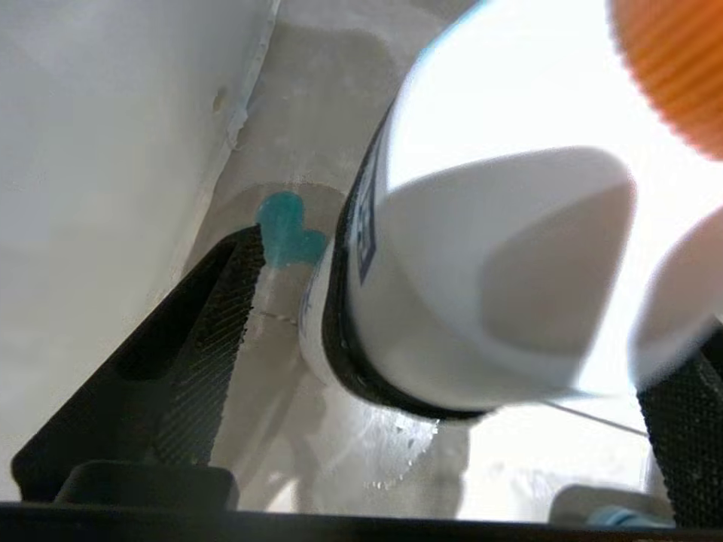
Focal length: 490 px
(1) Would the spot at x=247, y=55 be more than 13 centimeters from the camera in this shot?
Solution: Yes.
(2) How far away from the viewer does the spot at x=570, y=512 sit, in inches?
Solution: 11.2 inches.
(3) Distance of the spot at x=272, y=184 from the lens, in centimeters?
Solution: 29.7 centimeters.
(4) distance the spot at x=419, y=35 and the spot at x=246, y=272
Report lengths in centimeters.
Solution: 28.6 centimeters.
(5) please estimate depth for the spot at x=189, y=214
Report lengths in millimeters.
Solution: 283 millimeters.
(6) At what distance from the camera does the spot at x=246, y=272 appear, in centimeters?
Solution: 10.8 centimeters.
